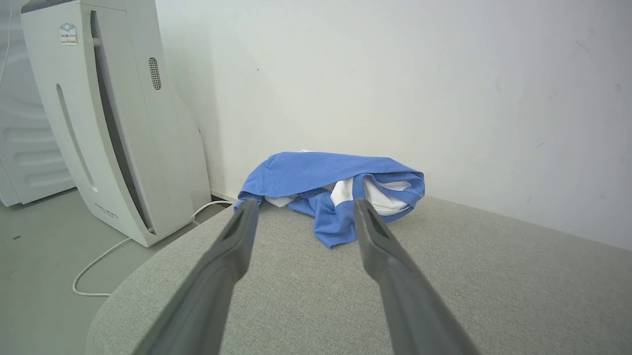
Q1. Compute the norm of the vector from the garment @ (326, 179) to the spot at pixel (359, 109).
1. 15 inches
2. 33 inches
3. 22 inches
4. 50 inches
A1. 1. 15 inches

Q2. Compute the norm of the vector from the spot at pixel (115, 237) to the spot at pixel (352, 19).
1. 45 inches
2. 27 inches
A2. 1. 45 inches

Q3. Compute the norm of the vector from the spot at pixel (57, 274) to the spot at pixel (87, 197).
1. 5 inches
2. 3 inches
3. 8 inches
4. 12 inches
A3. 4. 12 inches

